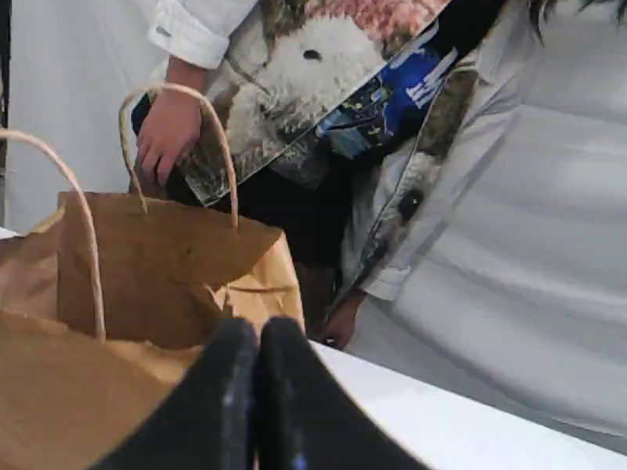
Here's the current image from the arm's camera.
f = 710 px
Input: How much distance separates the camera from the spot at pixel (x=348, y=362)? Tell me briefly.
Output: The spot at pixel (x=348, y=362) is at a depth of 0.789m.
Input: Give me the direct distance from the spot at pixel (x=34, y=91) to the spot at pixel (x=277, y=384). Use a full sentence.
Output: The distance from the spot at pixel (x=34, y=91) to the spot at pixel (x=277, y=384) is 1.691m.
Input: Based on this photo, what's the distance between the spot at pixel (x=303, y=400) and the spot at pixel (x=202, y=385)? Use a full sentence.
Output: Measured in 3D, the distance from the spot at pixel (x=303, y=400) to the spot at pixel (x=202, y=385) is 0.013m.
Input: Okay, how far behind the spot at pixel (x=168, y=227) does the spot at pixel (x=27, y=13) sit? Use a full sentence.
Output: Depth-wise, the spot at pixel (x=27, y=13) exceeds the spot at pixel (x=168, y=227) by 1.060m.
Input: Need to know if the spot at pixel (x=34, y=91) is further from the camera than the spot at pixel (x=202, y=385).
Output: Yes
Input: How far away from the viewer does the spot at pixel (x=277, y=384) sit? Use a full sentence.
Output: Seen from the camera, the spot at pixel (x=277, y=384) lies at a depth of 0.094m.
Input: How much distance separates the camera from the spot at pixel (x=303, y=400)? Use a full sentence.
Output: Measured from the camera, the spot at pixel (x=303, y=400) is 0.089m away.
